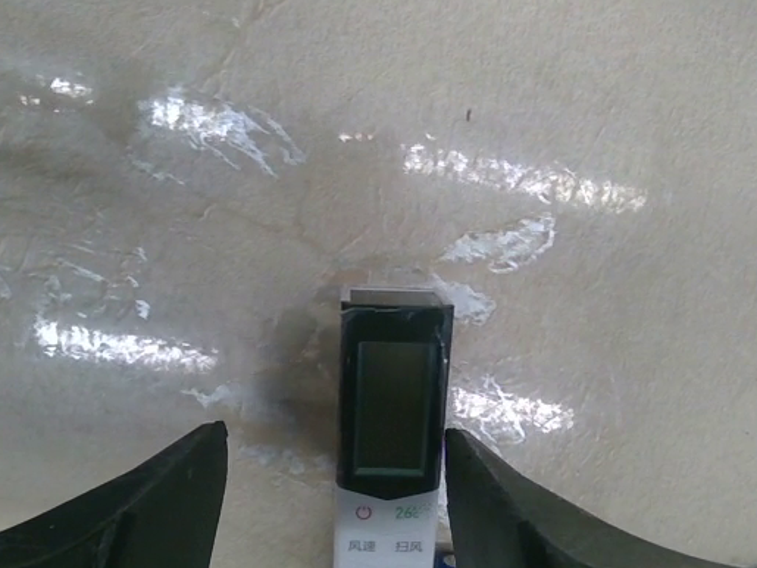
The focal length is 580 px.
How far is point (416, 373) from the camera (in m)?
0.15
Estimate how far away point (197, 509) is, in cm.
12.4
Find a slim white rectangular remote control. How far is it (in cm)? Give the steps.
Location: (396, 330)
Endpoints: (337, 490), (437, 494)
Size in the image = sqrt((437 - 337)**2 + (494 - 490)**2) = 100 px
Real size ~ 2.7 cm
Distance from the camera = focal length * real size / size in the image = 580 * 2.7 / 100 = 15.7 cm
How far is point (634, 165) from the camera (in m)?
0.16
